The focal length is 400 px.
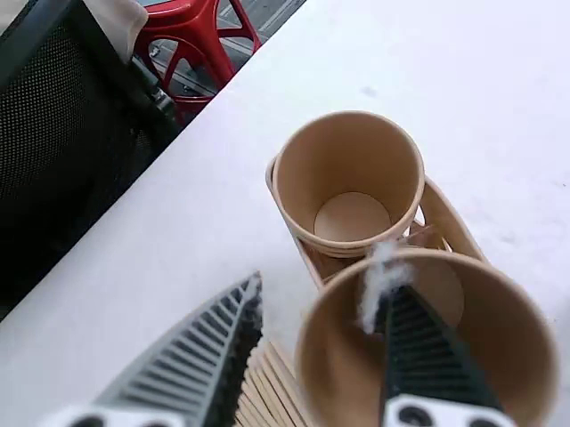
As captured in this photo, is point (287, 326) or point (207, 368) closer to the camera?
point (207, 368)

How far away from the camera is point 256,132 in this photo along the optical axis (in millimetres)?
399

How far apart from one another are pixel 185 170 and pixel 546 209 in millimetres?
318

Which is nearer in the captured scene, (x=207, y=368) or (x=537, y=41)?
(x=207, y=368)

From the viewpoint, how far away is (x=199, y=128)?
0.416 meters

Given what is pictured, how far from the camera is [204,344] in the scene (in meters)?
0.100

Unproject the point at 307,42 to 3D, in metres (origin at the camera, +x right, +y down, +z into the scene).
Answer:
(0.031, -0.172, 0.418)

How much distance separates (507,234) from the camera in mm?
319

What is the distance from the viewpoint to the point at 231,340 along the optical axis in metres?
0.103

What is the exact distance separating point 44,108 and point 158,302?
0.725 feet

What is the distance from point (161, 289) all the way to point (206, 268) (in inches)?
1.80

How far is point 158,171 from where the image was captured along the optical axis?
41.1 cm

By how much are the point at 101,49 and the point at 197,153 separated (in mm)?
152

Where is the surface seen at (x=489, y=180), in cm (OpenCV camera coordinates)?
(17.5, -2.4, 33.5)

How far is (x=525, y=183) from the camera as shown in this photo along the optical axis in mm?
329

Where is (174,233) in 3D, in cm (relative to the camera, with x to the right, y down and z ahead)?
(-9.9, 2.3, 38.6)

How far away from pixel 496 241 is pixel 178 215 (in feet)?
0.911

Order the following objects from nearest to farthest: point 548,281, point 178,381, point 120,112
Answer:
point 178,381 → point 548,281 → point 120,112

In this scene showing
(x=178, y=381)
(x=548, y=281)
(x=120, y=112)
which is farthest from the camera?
(x=120, y=112)

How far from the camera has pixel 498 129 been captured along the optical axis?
1.143 ft

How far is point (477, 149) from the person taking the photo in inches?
13.63

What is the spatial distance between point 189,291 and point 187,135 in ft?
0.522
